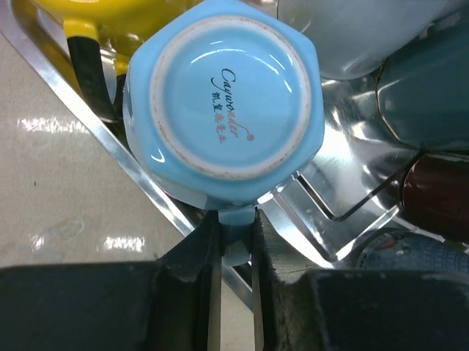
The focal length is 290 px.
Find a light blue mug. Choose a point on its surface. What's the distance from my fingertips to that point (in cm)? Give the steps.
Where the fingertips would meet: at (237, 214), depth ≈ 14.9 cm
Light blue mug: at (223, 111), depth ≈ 8.4 cm
Forward = object depth - fingertip depth = 8.4 - 14.9 = -6.5 cm
Right of the fingertips ≈ -0.3 cm
Down from the fingertips ≈ -3.8 cm
Distance = sqrt(forward^2 + right^2 + down^2) = sqrt((-6.5)^2 + (-0.3)^2 + (-3.8)^2) = 7.5 cm
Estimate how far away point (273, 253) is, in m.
0.09
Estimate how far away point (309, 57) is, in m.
0.09
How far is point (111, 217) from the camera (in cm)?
19.8
